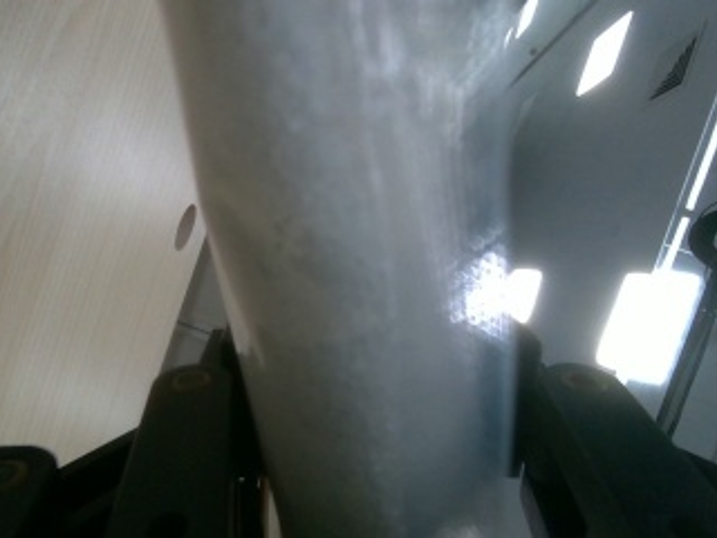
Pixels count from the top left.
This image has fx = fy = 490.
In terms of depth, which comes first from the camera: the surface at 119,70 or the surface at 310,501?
the surface at 310,501
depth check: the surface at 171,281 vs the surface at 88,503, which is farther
the surface at 171,281
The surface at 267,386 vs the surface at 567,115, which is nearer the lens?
the surface at 267,386
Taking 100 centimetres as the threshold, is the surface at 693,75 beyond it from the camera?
yep
